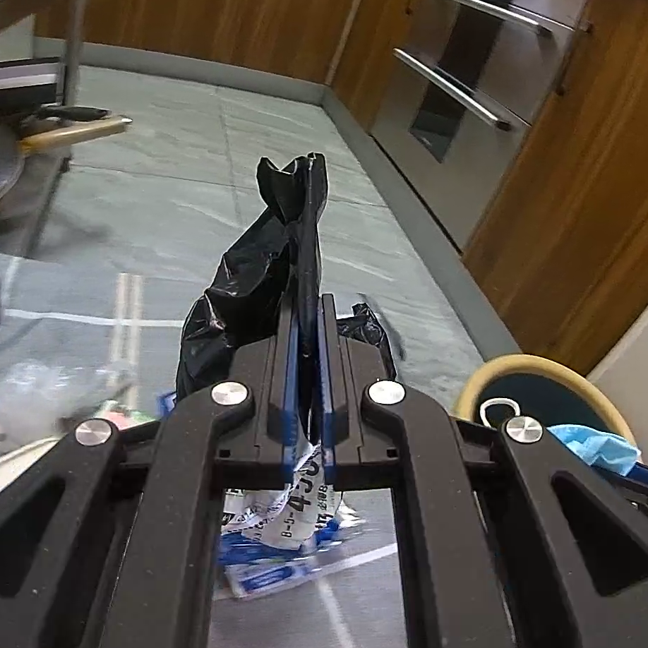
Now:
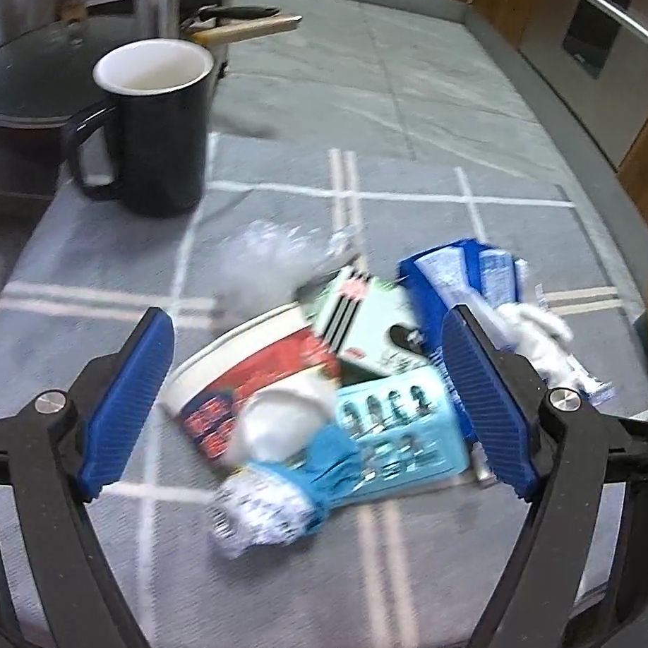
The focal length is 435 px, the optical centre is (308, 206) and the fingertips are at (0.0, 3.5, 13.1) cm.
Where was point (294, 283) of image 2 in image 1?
[57, 416]
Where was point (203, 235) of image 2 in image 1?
out of view
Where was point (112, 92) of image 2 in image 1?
out of view
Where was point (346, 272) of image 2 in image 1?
[109, 404]
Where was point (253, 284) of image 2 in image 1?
[18, 418]
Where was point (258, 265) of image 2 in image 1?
[21, 403]
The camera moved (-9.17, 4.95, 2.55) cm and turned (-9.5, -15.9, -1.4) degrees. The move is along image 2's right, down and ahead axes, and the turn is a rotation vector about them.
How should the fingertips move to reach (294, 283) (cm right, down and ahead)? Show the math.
In image 1: (57, 416)
Lens distortion: too large to triangulate
Depth ≈ 27.0 cm
Right of the camera = (x - centre x) × depth / focal length = (294 - 308) × 27.0 / 435 = -0.9 cm
Down from the camera = (y - centre y) × depth / focal length = (283 - 206) × 27.0 / 435 = 4.8 cm
From the fingertips = (right, down, depth) - fingertips = (-0.9, 4.8, 27.0) - (0.0, 3.5, 13.1) = (-0.9, 1.3, 13.9) cm
Between the fingers? no
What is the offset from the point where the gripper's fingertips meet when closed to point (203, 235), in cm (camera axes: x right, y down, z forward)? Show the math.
In image 1: out of view, so can't triangulate
Depth ≈ 31.6 cm
Right of the camera ≈ -7.8 cm
Down from the camera ≈ 2.2 cm
From the fingertips = (right, down, depth) - fingertips = (-7.8, 2.2, 31.6) - (0.0, 3.5, 13.1) = (-7.8, -1.3, 18.5) cm
Between the fingers? no
